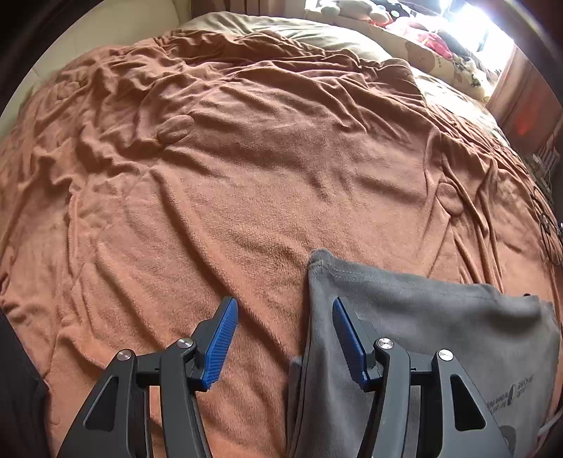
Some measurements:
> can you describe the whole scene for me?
a wrinkled reddish-brown cover is spread across a bed, and a grey piece of cloth lies on it towards the lower right. black gripper fingers with blue pads come in from the bottom edge. at the top there's a pile of mixed items near a bright spot of light.
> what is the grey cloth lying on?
it's lying on the wrinkled brown cover.
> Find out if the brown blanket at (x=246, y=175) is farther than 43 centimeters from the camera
no
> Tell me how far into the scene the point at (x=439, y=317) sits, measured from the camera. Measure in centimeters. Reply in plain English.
About 14.4 centimeters.
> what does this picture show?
a rumpled brown cover spread over a bed with a grey piece of fabric lying on it, and black and blue gripper fingers reaching in from the bottom.
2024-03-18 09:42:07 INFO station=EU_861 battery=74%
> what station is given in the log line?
the station is EU_861.
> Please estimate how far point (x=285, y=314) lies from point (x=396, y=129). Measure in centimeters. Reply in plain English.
About 30.5 centimeters apart.
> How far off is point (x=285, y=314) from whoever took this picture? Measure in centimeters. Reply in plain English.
That's 14.9 centimeters.
